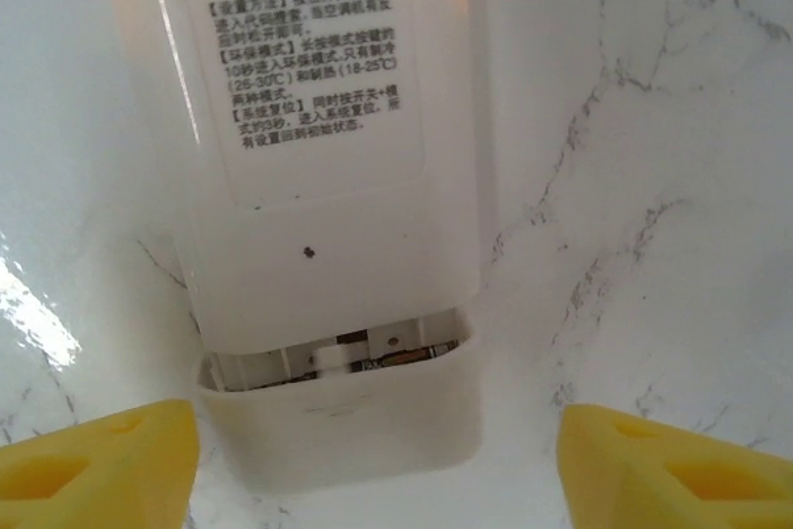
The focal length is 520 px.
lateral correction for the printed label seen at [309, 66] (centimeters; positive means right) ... -1.0
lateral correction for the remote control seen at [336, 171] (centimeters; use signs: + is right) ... -0.7
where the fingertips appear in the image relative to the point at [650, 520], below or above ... above
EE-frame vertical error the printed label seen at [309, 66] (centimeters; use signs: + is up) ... +6.1
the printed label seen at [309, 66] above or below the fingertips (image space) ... above
